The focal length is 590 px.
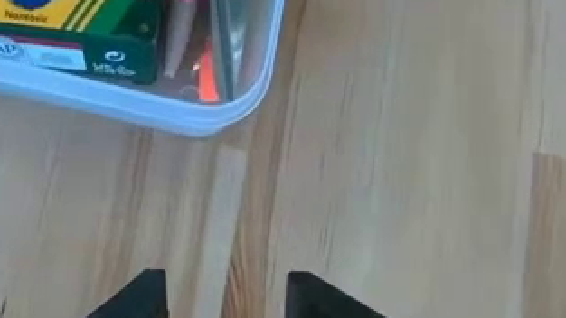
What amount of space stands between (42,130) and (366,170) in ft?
0.343

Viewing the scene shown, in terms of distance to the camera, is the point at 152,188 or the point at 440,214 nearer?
the point at 152,188

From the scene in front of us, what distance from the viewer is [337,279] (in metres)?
0.188

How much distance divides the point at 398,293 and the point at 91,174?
0.105m

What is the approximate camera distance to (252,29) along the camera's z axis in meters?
0.170

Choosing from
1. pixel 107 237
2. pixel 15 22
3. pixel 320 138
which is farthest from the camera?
pixel 320 138

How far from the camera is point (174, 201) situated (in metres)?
0.180

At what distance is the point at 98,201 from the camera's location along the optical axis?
6.87 inches

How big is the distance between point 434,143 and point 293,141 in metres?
0.048

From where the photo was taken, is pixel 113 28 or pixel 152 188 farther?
pixel 152 188

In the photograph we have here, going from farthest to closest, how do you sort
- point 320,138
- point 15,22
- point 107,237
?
1. point 320,138
2. point 107,237
3. point 15,22

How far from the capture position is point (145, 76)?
17.2 cm

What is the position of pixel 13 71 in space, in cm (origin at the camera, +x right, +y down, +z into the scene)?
(-6.7, -2.2, 13.8)

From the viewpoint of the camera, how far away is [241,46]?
0.170 m

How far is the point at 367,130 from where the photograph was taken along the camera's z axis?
20.1 centimetres

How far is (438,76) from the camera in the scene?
212mm

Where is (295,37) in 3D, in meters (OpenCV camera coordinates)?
(0.003, -0.041, 0.203)

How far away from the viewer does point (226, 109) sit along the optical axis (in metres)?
0.149

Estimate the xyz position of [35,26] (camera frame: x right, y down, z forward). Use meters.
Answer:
(-0.066, -0.036, 0.151)

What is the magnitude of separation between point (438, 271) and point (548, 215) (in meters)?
0.045

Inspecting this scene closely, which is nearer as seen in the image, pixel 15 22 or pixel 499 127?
pixel 15 22

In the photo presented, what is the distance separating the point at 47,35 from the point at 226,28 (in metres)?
0.051

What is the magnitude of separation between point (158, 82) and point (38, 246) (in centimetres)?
6.3
